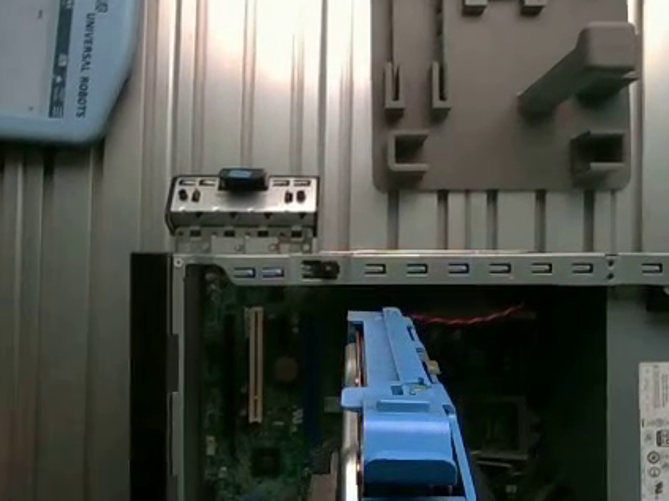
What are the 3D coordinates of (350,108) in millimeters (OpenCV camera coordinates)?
(13, -115, 504)

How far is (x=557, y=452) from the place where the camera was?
1.380 feet

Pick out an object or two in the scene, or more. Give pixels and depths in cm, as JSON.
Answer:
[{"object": "grey parts fixture", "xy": [508, 43], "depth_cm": 49.5}]

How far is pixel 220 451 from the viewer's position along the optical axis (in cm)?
48.3

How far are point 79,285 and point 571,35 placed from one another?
44.3cm

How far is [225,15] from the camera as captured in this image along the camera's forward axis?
0.506 meters

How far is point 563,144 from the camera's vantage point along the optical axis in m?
0.495

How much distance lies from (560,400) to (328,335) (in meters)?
0.174

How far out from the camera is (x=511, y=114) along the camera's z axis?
0.495 meters

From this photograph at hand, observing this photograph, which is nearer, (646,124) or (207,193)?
(207,193)

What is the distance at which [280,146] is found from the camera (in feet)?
1.654

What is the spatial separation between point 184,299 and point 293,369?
0.162 meters

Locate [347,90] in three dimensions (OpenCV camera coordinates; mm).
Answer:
(10, -129, 504)

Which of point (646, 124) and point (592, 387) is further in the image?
point (646, 124)

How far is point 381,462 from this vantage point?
0.112 metres

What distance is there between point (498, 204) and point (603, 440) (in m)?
0.210

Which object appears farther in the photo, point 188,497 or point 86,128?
point 86,128

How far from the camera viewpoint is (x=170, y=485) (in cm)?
33.2
